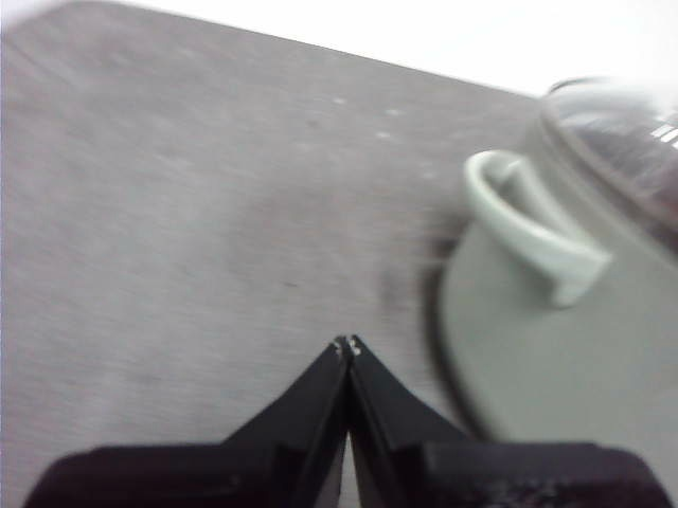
The distance separating the lid from the fingertips is 25 cm.
